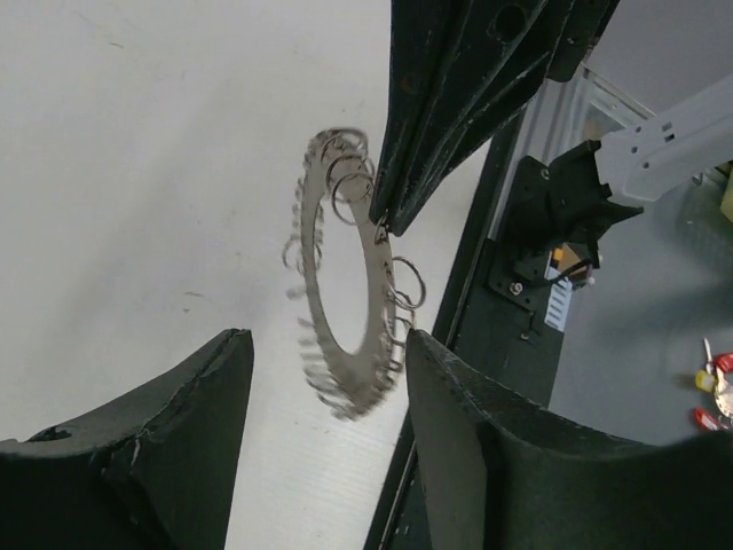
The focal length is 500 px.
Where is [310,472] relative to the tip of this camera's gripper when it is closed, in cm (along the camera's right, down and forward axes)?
(-3.9, 15.9, 29.6)

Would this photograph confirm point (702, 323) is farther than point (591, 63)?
No

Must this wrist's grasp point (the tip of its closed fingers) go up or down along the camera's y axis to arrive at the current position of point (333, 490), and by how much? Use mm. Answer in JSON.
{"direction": "down", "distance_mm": 176}

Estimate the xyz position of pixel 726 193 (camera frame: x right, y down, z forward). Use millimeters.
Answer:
(532, -121, 767)

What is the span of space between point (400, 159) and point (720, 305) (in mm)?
731

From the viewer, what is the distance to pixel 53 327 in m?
0.395

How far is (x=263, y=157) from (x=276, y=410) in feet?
0.833

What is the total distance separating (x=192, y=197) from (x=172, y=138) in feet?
0.213

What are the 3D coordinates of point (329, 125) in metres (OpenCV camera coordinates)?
(-0.042, -0.165, 0.551)

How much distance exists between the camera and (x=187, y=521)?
82 mm

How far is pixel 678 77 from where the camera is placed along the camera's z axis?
730 mm

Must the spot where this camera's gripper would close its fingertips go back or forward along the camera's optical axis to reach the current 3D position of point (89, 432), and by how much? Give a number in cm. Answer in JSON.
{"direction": "back", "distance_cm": 7.9}

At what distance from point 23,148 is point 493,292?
49.2 centimetres

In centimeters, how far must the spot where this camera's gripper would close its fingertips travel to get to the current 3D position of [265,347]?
32.5

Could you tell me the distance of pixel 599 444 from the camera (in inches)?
2.62

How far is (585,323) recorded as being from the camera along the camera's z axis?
2.024ft

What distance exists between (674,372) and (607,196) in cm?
30.9

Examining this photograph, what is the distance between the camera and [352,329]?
1.632 ft

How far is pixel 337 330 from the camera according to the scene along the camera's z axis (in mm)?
491

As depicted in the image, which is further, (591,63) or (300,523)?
(591,63)

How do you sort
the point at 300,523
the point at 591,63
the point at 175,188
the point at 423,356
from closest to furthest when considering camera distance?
the point at 423,356, the point at 300,523, the point at 175,188, the point at 591,63

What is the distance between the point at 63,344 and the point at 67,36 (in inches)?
11.88

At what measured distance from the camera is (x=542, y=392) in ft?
1.852

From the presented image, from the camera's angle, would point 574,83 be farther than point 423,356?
Yes

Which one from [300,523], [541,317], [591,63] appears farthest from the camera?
[591,63]

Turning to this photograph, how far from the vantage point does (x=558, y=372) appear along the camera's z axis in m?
0.582

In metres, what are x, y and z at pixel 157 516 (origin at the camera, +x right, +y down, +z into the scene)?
(-0.030, 0.035, 0.069)
